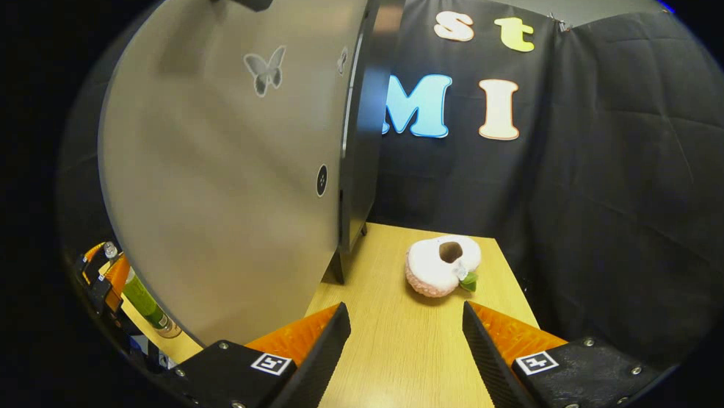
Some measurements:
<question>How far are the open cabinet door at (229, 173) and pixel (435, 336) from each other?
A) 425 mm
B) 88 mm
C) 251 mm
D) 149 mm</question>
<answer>A)</answer>
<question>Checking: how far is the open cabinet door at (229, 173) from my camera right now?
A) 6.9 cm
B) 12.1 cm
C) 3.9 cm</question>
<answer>B)</answer>
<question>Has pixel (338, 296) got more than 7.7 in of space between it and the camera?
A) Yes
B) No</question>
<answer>A)</answer>
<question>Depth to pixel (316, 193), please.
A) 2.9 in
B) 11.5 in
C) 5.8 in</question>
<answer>B)</answer>
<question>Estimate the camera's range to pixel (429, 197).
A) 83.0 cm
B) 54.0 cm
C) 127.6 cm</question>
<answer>A)</answer>
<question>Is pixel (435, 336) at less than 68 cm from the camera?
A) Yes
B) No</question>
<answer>A)</answer>
